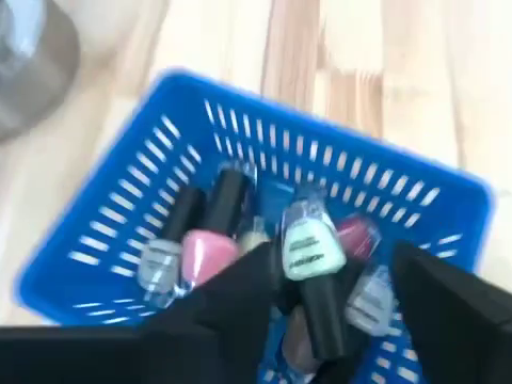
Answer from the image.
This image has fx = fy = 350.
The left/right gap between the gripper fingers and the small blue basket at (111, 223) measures 10 cm left.
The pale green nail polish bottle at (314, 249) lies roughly 3 cm from the fingertips.
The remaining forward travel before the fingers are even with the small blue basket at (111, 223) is 4 cm.
